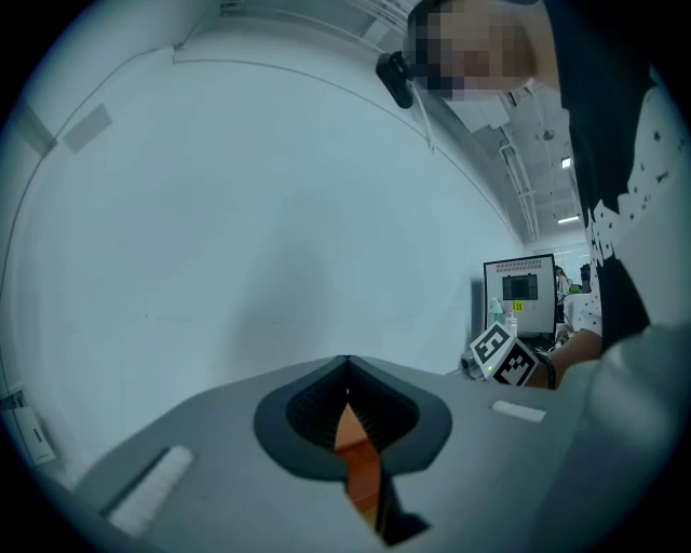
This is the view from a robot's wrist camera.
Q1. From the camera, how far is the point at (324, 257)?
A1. 47.0 centimeters.

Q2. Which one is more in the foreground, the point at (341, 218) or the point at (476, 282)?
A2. The point at (341, 218).

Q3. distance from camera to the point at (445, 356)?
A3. 70.1 centimeters.

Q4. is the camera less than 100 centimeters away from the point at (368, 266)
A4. Yes.

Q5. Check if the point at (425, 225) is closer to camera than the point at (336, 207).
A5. No.

